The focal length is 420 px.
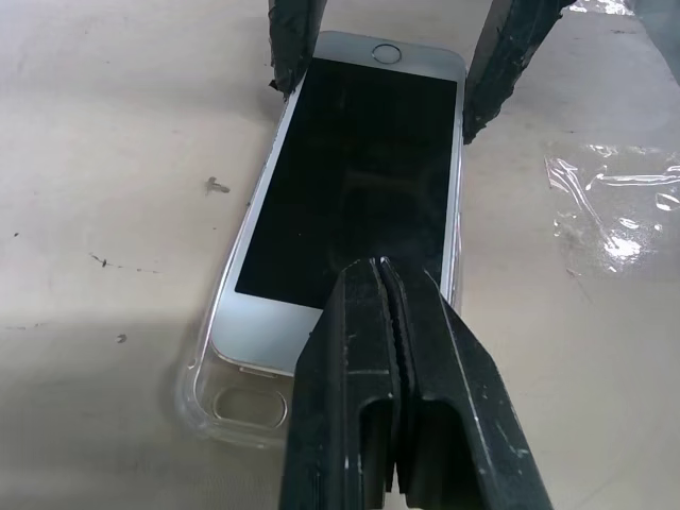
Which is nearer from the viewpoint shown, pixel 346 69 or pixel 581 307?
pixel 581 307

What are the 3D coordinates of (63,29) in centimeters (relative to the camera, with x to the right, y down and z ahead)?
(-10.4, -8.6, 15.5)

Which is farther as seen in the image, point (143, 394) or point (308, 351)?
point (143, 394)

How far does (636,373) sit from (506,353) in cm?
3.1

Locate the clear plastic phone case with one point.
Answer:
[228,403]

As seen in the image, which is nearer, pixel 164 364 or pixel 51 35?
pixel 164 364

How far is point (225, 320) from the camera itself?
0.098 meters

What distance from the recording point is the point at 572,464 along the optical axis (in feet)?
0.280

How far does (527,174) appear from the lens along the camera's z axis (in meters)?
0.132

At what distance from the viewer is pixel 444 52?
143mm

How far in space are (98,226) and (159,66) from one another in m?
0.070

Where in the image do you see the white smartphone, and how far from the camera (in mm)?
(352, 203), 114 mm

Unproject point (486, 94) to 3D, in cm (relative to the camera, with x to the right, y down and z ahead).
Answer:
(4.2, -4.7, 12.0)

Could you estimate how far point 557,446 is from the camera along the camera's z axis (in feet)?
0.285

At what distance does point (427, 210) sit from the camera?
114mm

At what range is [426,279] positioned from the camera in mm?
87

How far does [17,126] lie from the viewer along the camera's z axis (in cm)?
12.8

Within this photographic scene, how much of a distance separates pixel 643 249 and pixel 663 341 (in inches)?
1.15

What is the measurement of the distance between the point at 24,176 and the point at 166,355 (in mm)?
72
